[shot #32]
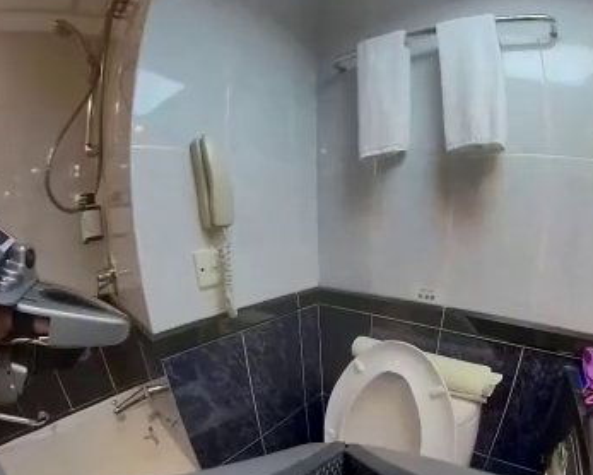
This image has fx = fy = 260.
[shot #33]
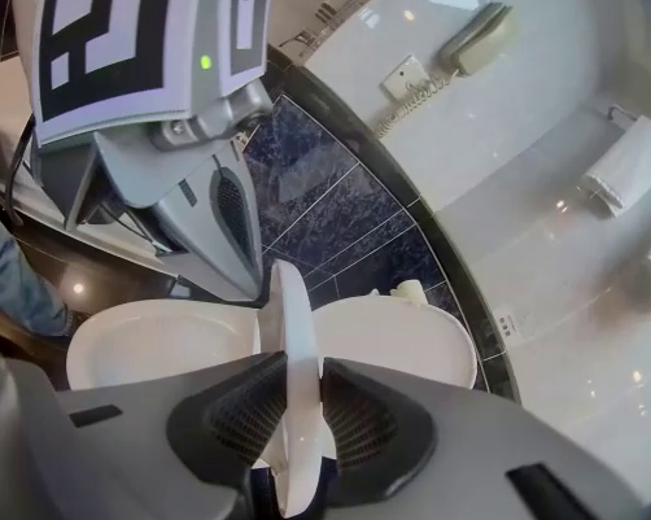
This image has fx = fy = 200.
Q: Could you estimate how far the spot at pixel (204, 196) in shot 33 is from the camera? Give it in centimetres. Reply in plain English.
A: The camera is 8.5 cm from the spot at pixel (204, 196) in shot 33.
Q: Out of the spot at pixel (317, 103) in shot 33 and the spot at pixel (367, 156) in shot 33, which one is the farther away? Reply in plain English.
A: The spot at pixel (367, 156) in shot 33, by depth.
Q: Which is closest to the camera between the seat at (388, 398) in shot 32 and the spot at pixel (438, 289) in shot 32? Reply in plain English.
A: The seat at (388, 398) in shot 32.
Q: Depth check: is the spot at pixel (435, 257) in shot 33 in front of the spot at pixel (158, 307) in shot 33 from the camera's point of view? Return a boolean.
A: False
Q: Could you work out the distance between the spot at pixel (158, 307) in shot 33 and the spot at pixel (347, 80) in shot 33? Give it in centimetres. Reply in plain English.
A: Around 61.5 cm.
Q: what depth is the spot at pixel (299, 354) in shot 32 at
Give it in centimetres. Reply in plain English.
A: It's 86.2 cm away.
